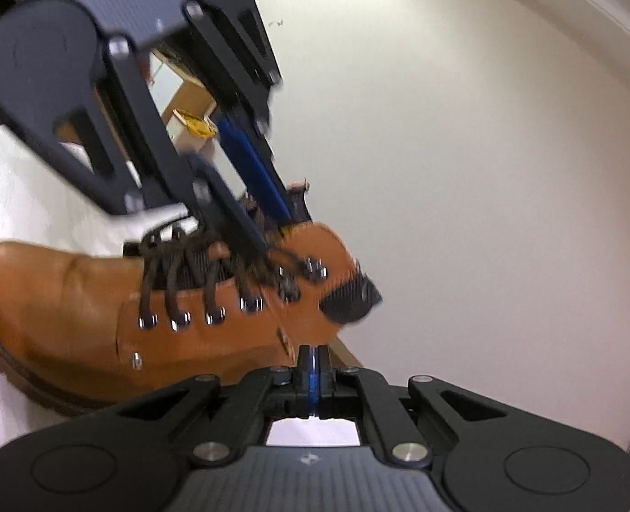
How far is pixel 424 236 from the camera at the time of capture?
1.715 meters

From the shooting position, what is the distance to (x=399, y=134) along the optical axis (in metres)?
1.747

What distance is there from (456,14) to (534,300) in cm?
172.3

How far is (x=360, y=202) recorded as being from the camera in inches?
72.90

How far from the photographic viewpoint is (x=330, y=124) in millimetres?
1912

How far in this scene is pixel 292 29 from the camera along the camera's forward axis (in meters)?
1.994

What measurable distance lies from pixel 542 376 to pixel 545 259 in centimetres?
62.6

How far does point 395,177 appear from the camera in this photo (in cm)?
176.9

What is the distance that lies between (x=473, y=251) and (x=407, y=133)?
0.729m

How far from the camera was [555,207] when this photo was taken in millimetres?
1410

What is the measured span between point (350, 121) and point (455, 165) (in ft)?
2.147

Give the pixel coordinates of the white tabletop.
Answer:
(15,186)

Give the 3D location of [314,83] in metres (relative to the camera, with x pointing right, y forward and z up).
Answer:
(0.001, 1.946, 1.092)

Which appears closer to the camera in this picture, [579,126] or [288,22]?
[579,126]

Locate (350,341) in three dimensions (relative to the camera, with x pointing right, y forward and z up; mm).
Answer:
(204, 1892, -489)

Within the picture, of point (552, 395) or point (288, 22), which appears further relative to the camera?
point (288, 22)

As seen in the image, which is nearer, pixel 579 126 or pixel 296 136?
pixel 579 126

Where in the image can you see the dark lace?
(173, 277)

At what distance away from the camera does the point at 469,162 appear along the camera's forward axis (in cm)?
160.0

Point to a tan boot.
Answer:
(60, 313)
